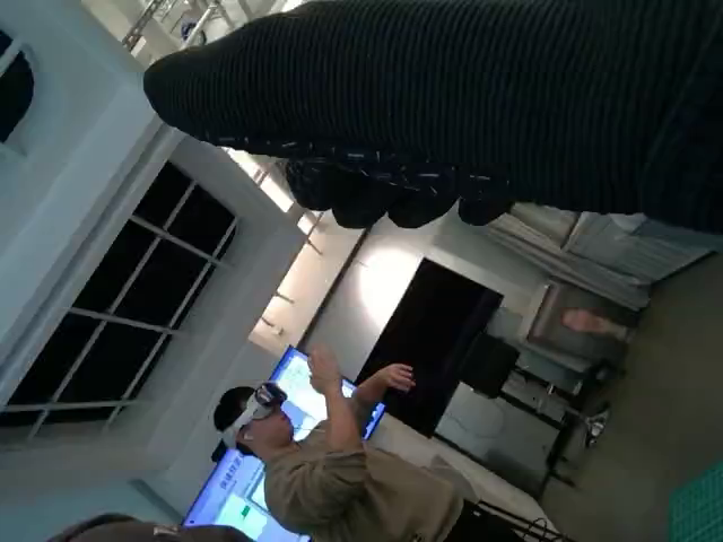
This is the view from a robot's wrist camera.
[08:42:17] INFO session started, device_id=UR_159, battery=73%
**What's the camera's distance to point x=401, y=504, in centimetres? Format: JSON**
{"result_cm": 109.4}

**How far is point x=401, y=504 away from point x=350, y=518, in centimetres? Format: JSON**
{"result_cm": 12.8}

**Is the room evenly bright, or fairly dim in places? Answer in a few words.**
Fairly dim in places

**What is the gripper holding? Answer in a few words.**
Nothing that can be seen

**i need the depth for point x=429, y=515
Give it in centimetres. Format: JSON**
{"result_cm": 108.6}

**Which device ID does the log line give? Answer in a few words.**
UR_159

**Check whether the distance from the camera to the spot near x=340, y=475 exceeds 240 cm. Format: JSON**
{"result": false}

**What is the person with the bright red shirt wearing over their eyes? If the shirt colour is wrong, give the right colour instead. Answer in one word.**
Brown

